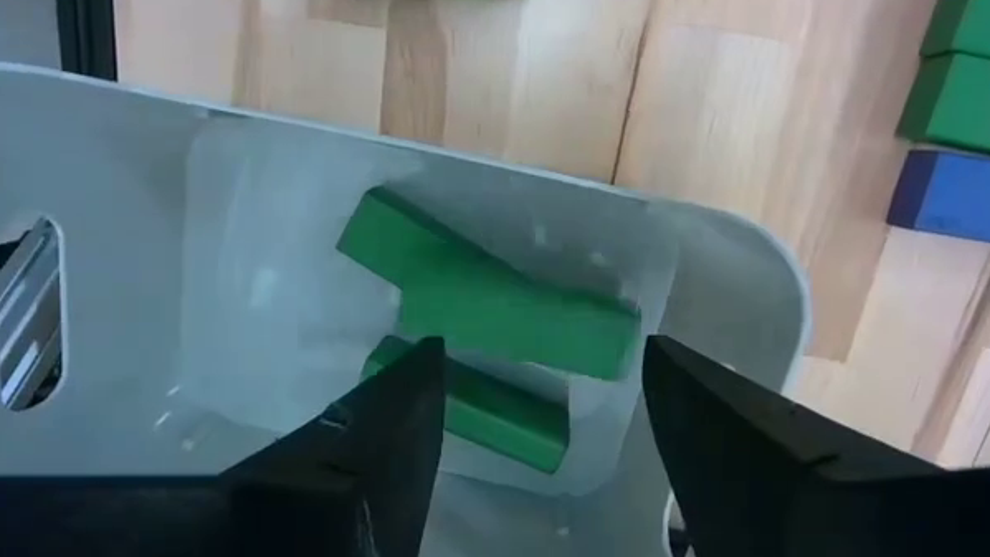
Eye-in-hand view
Pushed sideways the short way to the frame's border, which border does the grey bin @ [146, 144] hit, left or right?
[1] left [2] right
Answer:
[1] left
Which side of the frame should the arm head for if it wants to avoid the grey bin @ [146, 144]: left or right?
[1] left [2] right
Answer:
[2] right
